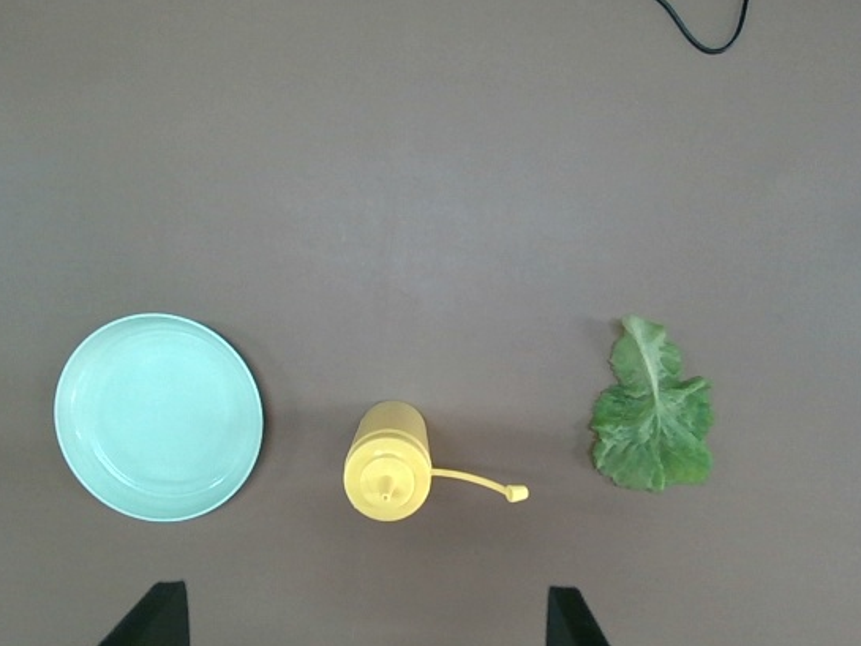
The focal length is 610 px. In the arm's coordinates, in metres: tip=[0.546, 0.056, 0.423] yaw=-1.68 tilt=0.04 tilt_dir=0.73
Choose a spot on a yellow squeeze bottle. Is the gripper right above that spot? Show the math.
Yellow squeeze bottle: pixel (387, 466)
Spot straight below the gripper: (413, 401)
Offset right in the image ≈ -0.013 m
Offset up in the image ≈ -0.025 m
Image right, in the arm's axes = (cos(yaw), sin(yaw)) = (cos(-1.68), sin(-1.68)) = (-0.109, -0.994)
Image up, in the arm's axes = (-sin(yaw), cos(yaw)) = (0.994, -0.109)
Move = offset right × image right + offset up × image up = -0.013 × (-0.109, -0.994) + (-0.025) × (0.994, -0.109) = (-0.023, 0.016) m
Target = tip + move = (0.546, 0.056) + (-0.023, 0.016) = (0.523, 0.072) m
Length of the move = √((-0.023)² + 0.016²) = 0.028 m
Lined up (within 0.02 m)? 0.028 ≥ 0.02, so no
